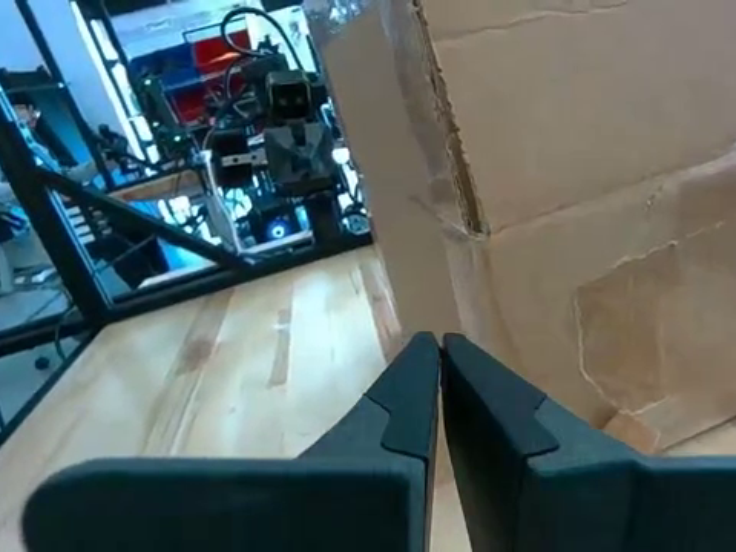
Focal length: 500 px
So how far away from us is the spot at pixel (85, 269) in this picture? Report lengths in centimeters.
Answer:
70.2
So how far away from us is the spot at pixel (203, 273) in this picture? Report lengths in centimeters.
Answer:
75.0
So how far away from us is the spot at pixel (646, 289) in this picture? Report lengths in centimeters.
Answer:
22.1
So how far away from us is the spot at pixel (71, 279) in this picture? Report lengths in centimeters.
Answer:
69.8
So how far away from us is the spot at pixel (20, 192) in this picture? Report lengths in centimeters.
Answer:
66.0
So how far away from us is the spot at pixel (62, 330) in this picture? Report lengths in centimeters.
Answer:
70.0
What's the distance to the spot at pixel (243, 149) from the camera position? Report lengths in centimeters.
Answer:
58.7
